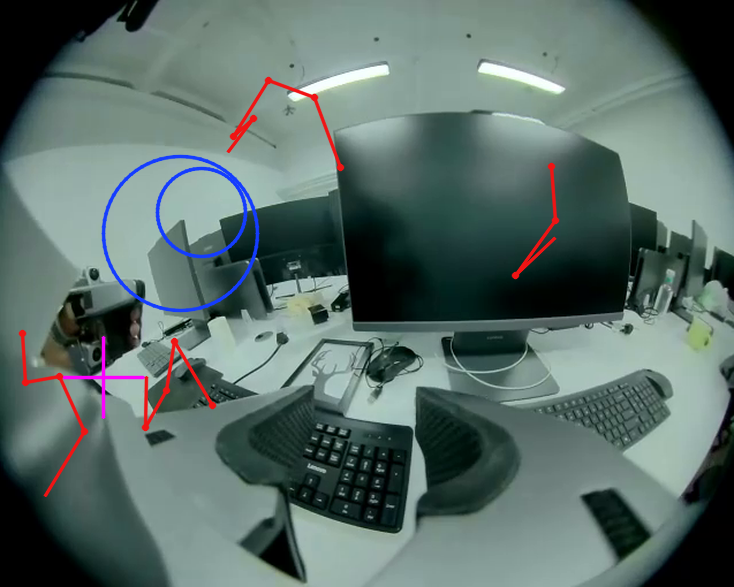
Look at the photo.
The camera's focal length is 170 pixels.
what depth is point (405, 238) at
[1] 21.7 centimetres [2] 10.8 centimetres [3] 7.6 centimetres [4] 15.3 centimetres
1

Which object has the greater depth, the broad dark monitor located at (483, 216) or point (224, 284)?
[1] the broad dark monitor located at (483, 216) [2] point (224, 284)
2

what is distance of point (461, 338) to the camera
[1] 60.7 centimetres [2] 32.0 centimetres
2

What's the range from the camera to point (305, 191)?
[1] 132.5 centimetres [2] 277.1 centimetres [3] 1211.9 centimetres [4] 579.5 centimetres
2

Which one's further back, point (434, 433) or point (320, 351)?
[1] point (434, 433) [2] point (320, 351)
2

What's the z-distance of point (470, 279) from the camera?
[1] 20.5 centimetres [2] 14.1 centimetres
1

